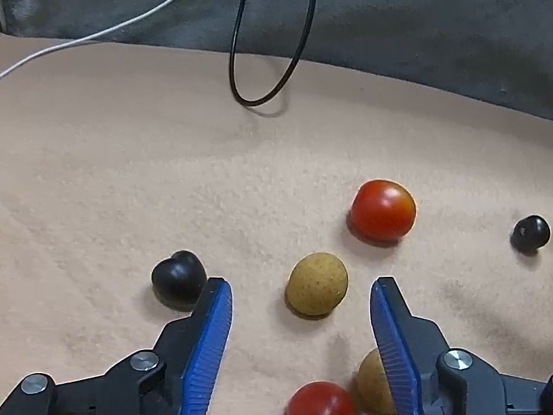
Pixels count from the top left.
Query: Picture this frame reflected across its vertical center line. On which side of the dark plum, left or right, does the large tomato @ (382, 209) land?
Result: Left
Query: In which direction, rightward or leftward from the camera, would a sideways sweep of the dark plum bring it into contact with the small tomato @ (319, 412)?
Result: Rightward
Query: Starting a slow upward pan at the bottom of the picture, which would a viewer see before the other: the large tomato @ (382, 209) or the brown round fruit @ (317, 283)?
Result: The brown round fruit
Query: If you pan a magnifier upward starting at the photo's bottom edge, which of the large tomato @ (382, 209) or the dark plum does it pass over first?
Result: The dark plum
